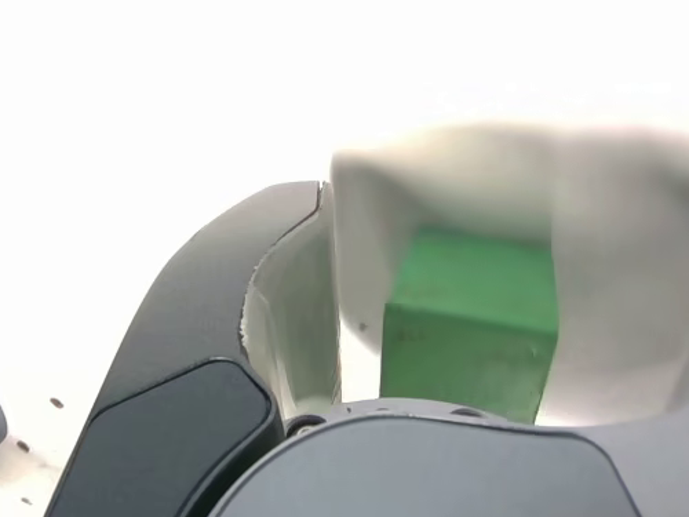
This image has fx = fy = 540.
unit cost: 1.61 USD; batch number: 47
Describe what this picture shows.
A close-up view past a dark grey gripper shows a green block next to a blurry, pale whitish object, against a bright white background.
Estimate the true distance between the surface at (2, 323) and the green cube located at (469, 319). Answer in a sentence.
From the surface at (2, 323) to the green cube located at (469, 319) it is 23.7 cm.
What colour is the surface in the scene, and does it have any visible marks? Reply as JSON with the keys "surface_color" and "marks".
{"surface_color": "white", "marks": "a few small dark spots"}
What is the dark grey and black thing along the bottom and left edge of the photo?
It is part of the gripper that the camera is mounted on.
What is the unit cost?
The unit cost is 1.61 USD.
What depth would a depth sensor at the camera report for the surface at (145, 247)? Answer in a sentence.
Seen from the camera, the surface at (145, 247) lies at a depth of 20.2 cm.
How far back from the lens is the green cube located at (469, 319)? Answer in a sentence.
Relative to the camera, the green cube located at (469, 319) sits at a depth of 12.8 cm.
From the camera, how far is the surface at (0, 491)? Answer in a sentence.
The surface at (0, 491) appears at a camera distance of 36.7 cm.
